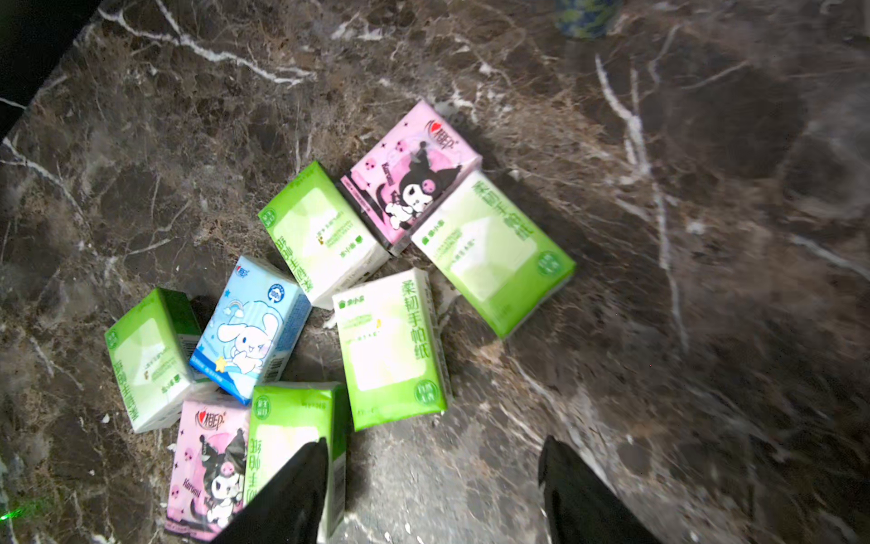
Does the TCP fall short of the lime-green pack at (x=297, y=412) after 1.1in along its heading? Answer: Yes
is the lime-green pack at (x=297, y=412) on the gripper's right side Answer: No
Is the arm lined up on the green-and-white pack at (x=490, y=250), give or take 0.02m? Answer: No
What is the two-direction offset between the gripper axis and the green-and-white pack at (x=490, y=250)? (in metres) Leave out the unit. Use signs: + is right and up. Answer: 0.030, 0.029
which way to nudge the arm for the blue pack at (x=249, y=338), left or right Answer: left
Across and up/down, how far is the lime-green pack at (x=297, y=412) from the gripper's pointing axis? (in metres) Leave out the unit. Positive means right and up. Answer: -0.076, -0.051
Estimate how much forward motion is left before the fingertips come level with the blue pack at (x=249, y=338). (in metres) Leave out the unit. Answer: 0.088
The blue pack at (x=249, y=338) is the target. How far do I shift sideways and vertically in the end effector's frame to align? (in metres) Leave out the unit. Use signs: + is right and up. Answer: -0.112, -0.025
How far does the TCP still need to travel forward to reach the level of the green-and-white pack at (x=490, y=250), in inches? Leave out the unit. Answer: 3.4
